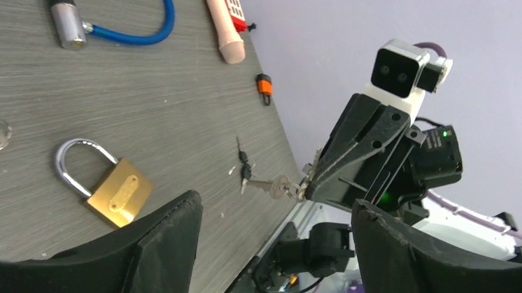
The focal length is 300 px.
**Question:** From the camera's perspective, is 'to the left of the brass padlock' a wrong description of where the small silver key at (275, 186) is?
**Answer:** yes

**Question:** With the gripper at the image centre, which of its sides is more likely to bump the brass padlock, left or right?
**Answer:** left

